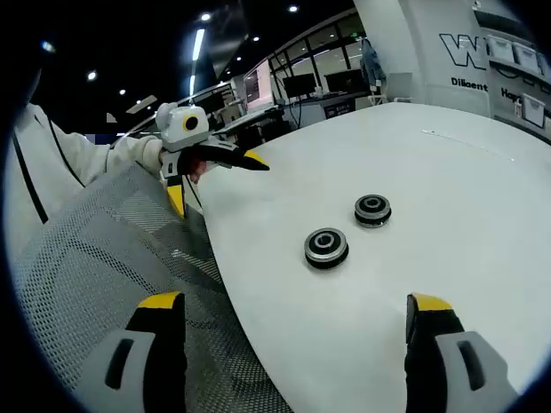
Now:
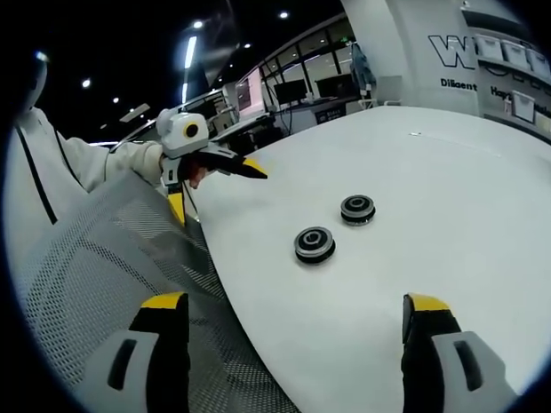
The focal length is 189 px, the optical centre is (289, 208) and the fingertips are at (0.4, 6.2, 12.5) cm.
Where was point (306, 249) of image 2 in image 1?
[317, 252]
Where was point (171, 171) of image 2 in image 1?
[171, 164]
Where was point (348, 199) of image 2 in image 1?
[363, 198]
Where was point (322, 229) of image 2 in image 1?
[334, 231]
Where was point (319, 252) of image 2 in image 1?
[332, 257]
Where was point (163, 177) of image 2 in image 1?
[163, 170]
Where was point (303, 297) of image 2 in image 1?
[312, 305]
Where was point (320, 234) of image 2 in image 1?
[333, 236]
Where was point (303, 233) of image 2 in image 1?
[314, 234]
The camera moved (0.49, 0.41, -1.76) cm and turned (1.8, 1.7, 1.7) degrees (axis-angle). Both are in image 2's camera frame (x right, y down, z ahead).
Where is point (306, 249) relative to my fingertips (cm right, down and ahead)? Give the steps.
In image 1: (317, 252)
Lens distortion: small
With the camera's turn undone = (317, 252) rotated by (-1.8, -1.7, -1.7) degrees = (313, 257)
Parallax in y = 257 - 249 = 8 px, too small to triangulate
Depth by eye ≈ 19.0 cm
Right of the camera = (x - centre x) · depth / focal length = (306 - 289) · 19.0 / 189 = 1.7 cm
Down from the camera = (y - centre y) · depth / focal length = (249 - 208) · 19.0 / 189 = 4.1 cm
From the fingertips = (right, down, depth) - fingertips = (1.7, 4.1, 19.0) - (0.4, 6.2, 12.5) = (1.3, -2.1, 6.5) cm
Would closing now pinch that exact spot? no
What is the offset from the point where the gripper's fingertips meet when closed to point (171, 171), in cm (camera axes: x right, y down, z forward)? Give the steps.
In image 1: (171, 164)
Lens distortion: too large to triangulate
Depth by eye ≈ 24.3 cm
Right of the camera ≈ -17.9 cm
Down from the camera ≈ -5.6 cm
From the fingertips = (right, down, depth) - fingertips = (-17.9, -5.6, 24.3) - (0.4, 6.2, 12.5) = (-18.3, -11.8, 11.8) cm
Would closing now pinch that exact spot? no
